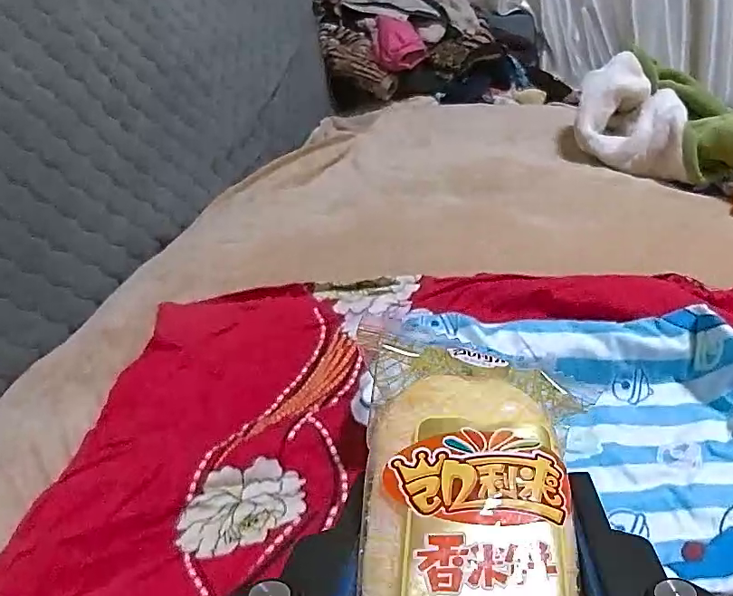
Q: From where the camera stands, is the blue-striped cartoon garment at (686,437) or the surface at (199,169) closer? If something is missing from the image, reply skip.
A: Should be the blue-striped cartoon garment at (686,437).
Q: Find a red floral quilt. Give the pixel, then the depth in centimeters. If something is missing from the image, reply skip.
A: (143,492), 36.7 centimeters
